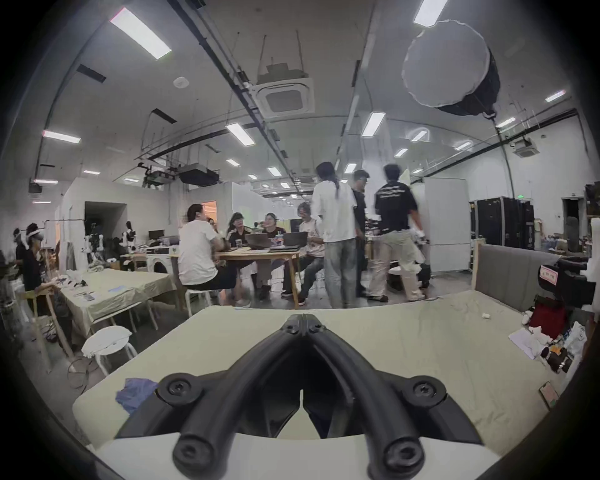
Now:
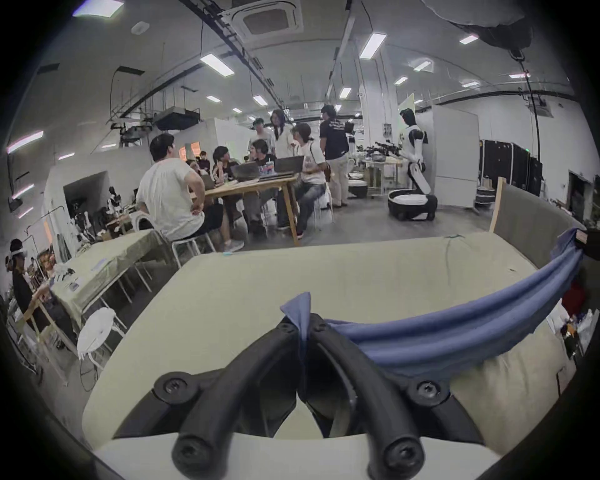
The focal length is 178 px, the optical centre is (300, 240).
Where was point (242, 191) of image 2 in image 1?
[254, 258]
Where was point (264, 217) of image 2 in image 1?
[270, 283]
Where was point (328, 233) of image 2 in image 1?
[328, 301]
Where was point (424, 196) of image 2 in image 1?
[418, 265]
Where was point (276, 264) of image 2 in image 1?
[279, 320]
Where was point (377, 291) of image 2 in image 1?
[356, 342]
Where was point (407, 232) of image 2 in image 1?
[401, 299]
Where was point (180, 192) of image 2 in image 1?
[203, 249]
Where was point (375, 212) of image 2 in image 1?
[374, 283]
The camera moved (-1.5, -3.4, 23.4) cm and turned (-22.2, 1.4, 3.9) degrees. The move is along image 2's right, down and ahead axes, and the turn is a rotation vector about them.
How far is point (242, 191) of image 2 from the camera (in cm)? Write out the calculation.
Same point in image 1: (254, 258)
Lens distortion: small
Without the rotation = (254, 258) rotated by (22.2, -1.4, -3.9) degrees = (247, 191)
Shift in x = 247 - 242 = 5 px, too small to triangulate
Depth by eye ≈ 150.2 cm
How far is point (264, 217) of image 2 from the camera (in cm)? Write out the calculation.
Same point in image 1: (270, 283)
Lens distortion: small
Without the rotation = (270, 283) rotated by (22.2, -1.4, -3.9) degrees = (267, 215)
Shift in x = 267 - 264 = 3 px, too small to triangulate
Depth by eye ≈ 222.9 cm
